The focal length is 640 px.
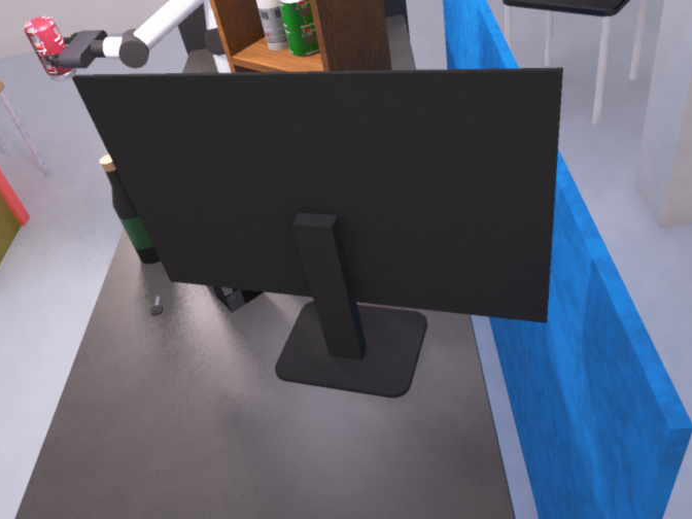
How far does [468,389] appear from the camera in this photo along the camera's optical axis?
3.091 ft

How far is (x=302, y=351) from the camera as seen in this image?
103.5 centimetres

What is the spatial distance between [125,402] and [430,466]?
0.500 meters

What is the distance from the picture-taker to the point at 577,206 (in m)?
0.814

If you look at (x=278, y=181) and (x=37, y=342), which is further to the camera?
(x=37, y=342)

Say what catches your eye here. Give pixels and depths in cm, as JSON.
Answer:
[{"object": "monitor", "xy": [352, 196], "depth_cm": 81.1}, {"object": "jar", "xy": [47, 45], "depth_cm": 160.8}]

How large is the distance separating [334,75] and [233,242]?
0.334 metres

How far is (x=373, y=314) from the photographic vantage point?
1.069 meters

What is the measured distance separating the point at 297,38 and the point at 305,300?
48.7 centimetres

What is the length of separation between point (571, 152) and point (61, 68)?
5.772ft

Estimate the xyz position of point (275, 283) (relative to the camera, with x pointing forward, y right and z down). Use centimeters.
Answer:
(97.8, -10.7, 3.7)

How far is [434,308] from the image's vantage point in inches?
35.84

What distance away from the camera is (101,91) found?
2.674 ft

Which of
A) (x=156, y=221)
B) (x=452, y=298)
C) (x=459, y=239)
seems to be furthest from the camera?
(x=156, y=221)

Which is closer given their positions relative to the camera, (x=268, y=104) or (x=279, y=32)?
(x=268, y=104)

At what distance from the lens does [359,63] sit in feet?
3.834

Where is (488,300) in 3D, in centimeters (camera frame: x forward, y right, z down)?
(86.7, 19.2, 5.5)

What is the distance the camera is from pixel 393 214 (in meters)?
0.812
